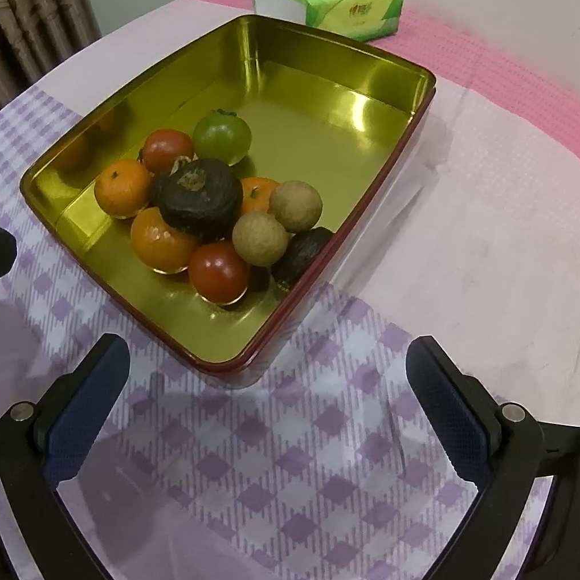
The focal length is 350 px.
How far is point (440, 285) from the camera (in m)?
0.181
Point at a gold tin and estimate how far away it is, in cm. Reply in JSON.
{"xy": [322, 108], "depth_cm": 25.8}
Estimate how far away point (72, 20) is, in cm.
80.9
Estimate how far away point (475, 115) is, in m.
0.255
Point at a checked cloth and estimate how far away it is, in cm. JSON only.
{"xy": [266, 478], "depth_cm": 13.6}
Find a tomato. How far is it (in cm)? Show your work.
Pixel: (219, 270)
Edges: (198, 247), (240, 300)
Size in pixels = sqrt((240 - 198)^2 + (300 - 247)^2) = 68 px
Physical size: about 3.3 cm
Distance from the camera = focal length * physical size / size in pixels = 350 * 3.3 / 68 = 17.0 cm
